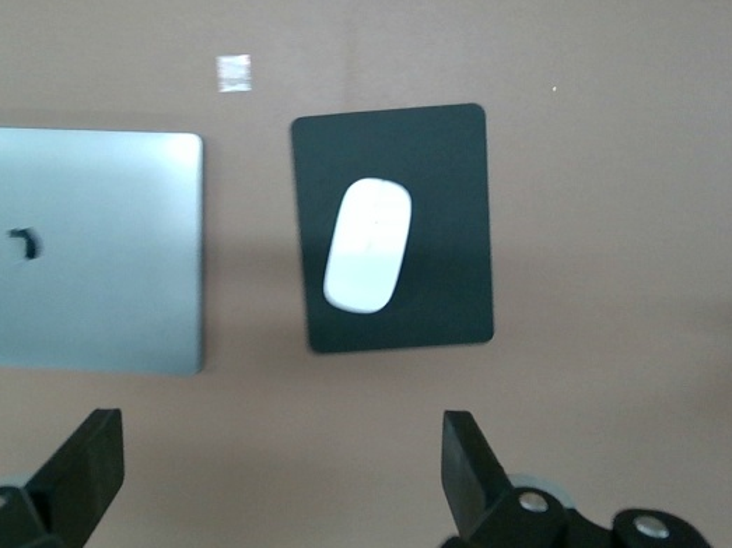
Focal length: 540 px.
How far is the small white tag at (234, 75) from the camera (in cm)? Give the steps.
Real size ≈ 3.0 cm
Opposite edges: (234, 55), (234, 91)
Apparent size = 91 - 55 = 36 px
Depth = focal length · real size / apparent size = 540 · 3.0 / 36 = 45.0 cm
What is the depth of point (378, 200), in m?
0.461
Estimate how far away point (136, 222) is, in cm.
45.9
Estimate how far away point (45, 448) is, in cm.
50.1
